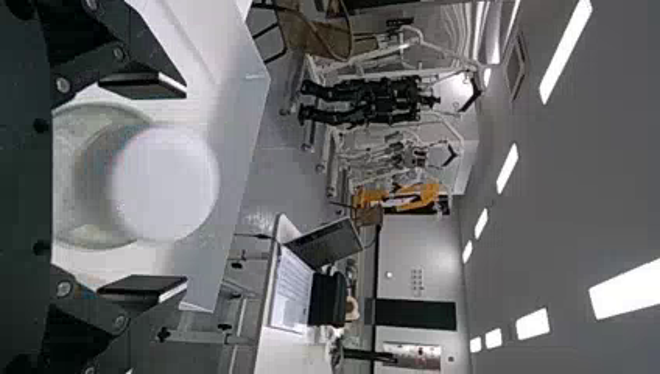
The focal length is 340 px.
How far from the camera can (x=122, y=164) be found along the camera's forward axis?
129mm

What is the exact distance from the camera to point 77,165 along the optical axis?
0.418 ft

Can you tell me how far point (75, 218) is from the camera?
128 millimetres

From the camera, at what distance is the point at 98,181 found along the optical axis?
0.416 feet

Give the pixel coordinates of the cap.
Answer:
(159, 184)

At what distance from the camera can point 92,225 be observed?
0.426ft
